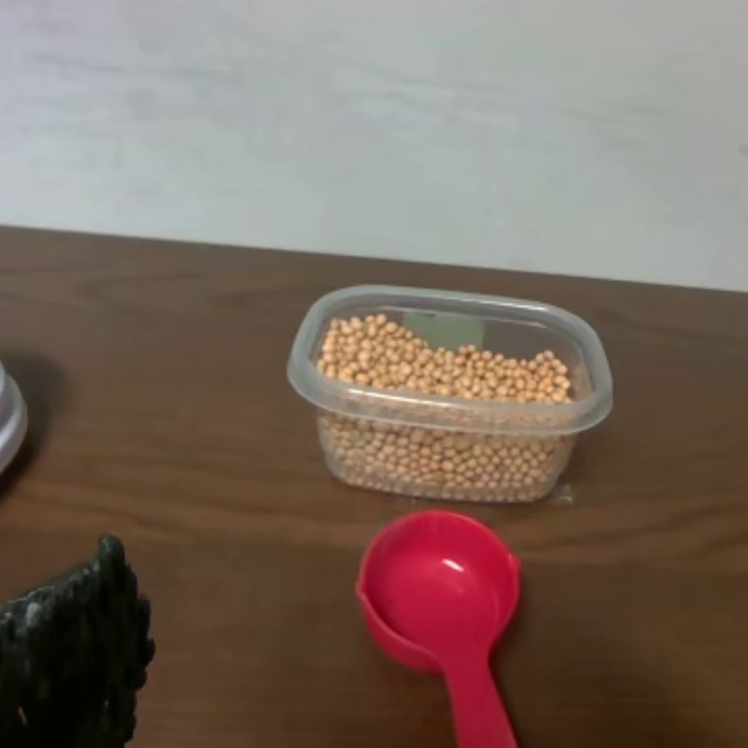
How far am I from the scoop, measured at the fingertips? Give it in millimeters.
The gap is 201 mm.
